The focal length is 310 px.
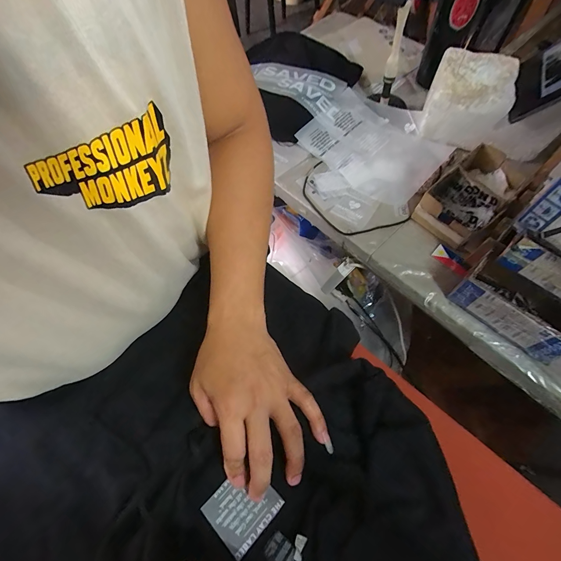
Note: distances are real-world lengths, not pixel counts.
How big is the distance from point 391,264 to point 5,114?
1.689 feet

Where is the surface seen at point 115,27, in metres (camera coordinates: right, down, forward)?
(-0.085, -0.129, 0.159)

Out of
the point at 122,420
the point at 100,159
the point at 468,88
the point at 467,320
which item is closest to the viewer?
the point at 100,159

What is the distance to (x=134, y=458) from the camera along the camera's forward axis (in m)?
0.30

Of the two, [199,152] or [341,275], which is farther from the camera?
[341,275]

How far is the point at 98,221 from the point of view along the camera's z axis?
207 millimetres

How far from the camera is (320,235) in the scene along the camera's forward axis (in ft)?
2.76

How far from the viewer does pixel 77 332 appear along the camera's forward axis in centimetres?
26.5

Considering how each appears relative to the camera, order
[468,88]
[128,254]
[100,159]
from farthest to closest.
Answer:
1. [468,88]
2. [128,254]
3. [100,159]

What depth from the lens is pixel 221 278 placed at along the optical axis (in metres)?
0.31

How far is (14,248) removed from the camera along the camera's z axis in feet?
0.59

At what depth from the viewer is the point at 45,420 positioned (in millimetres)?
334

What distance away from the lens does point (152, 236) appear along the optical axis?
257 millimetres

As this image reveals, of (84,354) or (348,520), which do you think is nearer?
(348,520)

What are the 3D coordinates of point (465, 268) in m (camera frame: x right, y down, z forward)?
(0.330, -0.021, 0.554)

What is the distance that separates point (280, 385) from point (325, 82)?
0.70 meters

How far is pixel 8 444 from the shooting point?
1.091 feet

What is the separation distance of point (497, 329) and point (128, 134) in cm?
53.2

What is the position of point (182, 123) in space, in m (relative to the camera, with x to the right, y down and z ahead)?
(-0.073, -0.116, 0.230)

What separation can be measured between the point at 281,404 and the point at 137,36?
0.924 ft

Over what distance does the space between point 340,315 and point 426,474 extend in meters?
0.18

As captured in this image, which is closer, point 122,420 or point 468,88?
point 122,420

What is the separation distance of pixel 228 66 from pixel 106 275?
21.4cm
